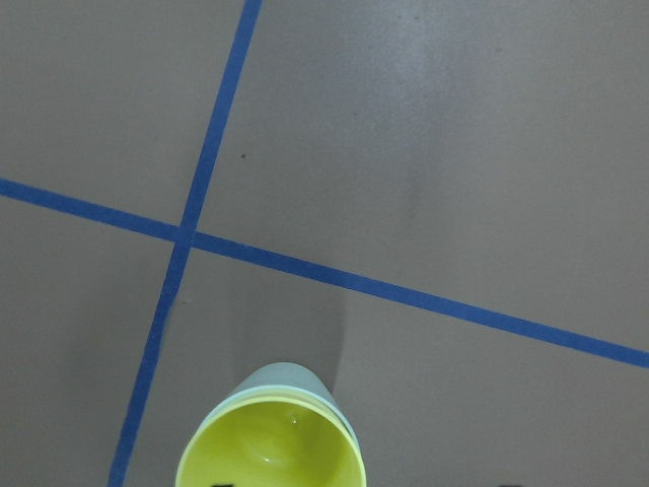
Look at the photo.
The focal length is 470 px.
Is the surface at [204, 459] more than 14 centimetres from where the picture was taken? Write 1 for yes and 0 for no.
1
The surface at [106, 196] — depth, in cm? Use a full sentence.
The surface at [106, 196] is at a depth of 28.7 centimetres.
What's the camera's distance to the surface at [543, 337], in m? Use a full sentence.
Looking through the camera, the surface at [543, 337] is about 0.300 metres away.
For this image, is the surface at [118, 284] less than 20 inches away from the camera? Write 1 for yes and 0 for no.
1
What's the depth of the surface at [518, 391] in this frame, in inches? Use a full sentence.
The surface at [518, 391] is at a depth of 11.8 inches.
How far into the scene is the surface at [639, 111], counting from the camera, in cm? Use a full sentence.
In camera coordinates, the surface at [639, 111] has a depth of 30.3 centimetres.
